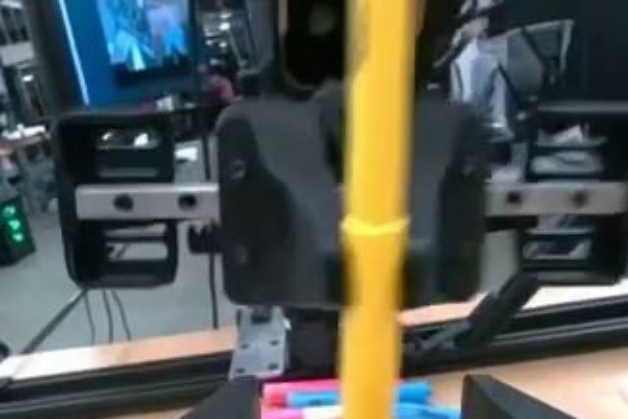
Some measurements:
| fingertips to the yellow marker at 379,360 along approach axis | 2.2 centimeters. |
